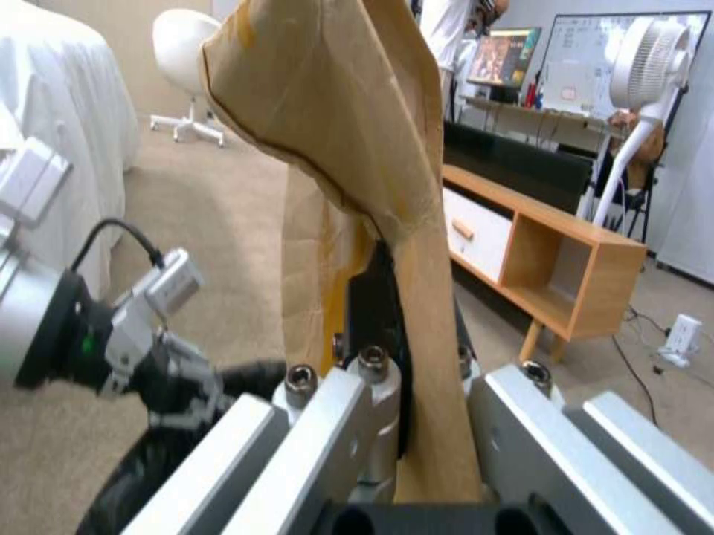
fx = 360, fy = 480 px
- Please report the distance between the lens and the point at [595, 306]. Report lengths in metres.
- about 1.14 metres
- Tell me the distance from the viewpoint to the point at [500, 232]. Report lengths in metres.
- about 1.36 metres
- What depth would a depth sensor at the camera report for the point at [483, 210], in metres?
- about 1.44 metres
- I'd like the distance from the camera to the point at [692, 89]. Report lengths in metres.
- about 3.16 metres
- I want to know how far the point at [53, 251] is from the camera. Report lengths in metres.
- about 0.66 metres
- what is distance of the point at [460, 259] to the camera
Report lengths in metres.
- about 1.52 metres
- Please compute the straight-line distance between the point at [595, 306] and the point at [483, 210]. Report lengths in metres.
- about 0.47 metres
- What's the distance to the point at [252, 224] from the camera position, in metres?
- about 1.80 metres
